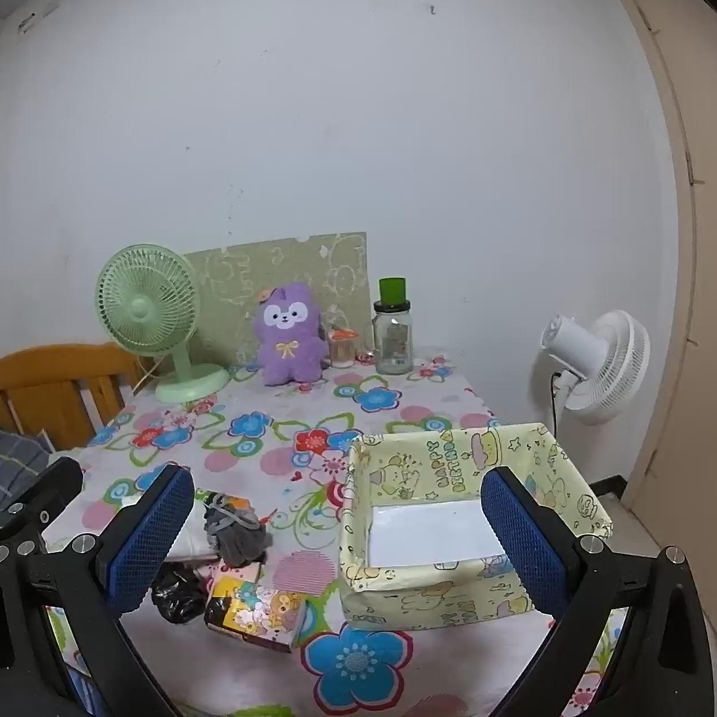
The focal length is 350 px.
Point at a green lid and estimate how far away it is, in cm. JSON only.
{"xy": [390, 287], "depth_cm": 64.1}
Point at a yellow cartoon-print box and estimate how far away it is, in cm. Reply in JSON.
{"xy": [422, 466], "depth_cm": 32.4}
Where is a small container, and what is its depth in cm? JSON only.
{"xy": [394, 358], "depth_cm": 68.1}
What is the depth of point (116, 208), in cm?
67.5
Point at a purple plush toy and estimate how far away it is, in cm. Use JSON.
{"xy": [287, 323], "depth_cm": 69.3}
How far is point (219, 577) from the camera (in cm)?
27.1
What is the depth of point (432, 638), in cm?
20.8
